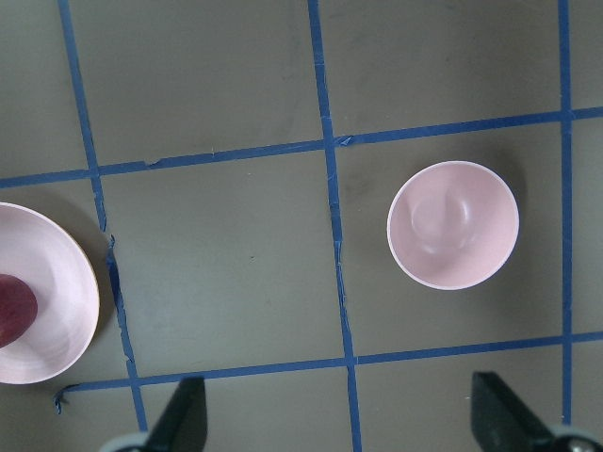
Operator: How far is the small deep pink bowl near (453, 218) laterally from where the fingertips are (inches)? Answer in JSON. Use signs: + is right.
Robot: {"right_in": 5.5}
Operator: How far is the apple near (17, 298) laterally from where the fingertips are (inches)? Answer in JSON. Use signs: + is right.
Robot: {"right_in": -11.8}
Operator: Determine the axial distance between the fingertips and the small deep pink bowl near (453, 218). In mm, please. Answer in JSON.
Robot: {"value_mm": 293}
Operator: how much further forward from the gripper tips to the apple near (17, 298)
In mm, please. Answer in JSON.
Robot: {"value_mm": 267}
